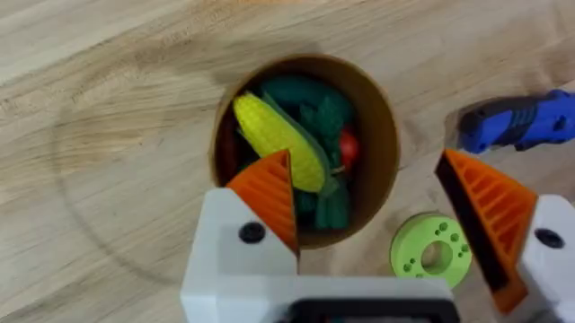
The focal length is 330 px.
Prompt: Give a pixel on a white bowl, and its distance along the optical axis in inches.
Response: Not in frame.

Prompt: Give me the direct distance from the spot at (266, 17) to the spot at (65, 200).
Response: 9.8 inches.

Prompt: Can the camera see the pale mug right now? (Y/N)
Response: N.

Prompt: Does this frame include the vegetable? (Y/N)
Response: Y.

